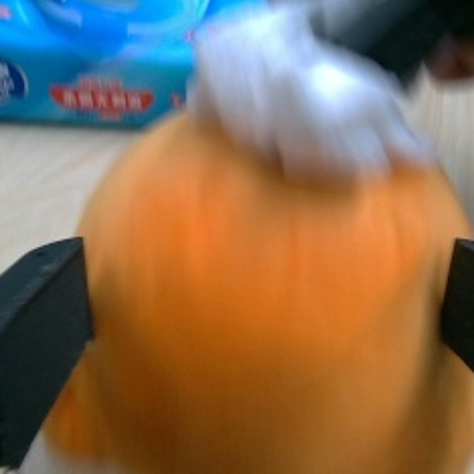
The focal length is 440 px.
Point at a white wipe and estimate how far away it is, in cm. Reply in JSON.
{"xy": [296, 98], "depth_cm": 8.3}
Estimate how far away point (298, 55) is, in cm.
8.5
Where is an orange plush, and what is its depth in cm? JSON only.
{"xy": [270, 367], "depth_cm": 8.0}
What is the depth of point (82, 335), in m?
0.088
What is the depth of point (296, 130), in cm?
8.6
